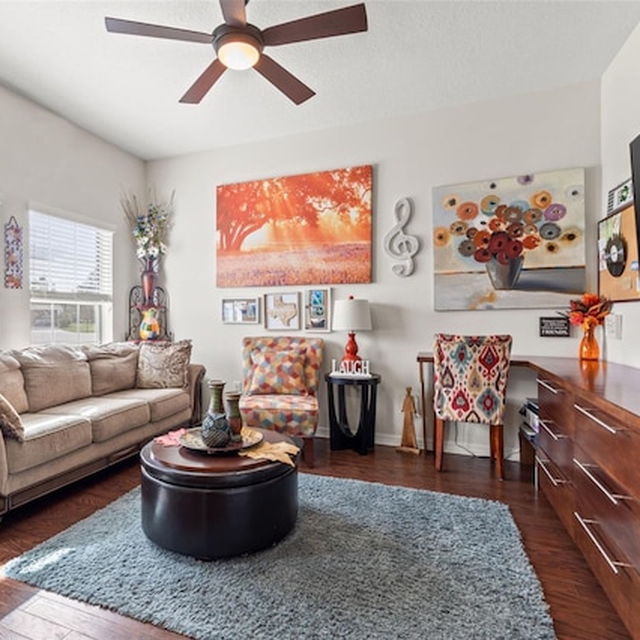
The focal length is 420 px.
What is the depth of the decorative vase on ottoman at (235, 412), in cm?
224.1
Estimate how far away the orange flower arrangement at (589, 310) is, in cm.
274.8
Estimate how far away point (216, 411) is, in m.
2.15
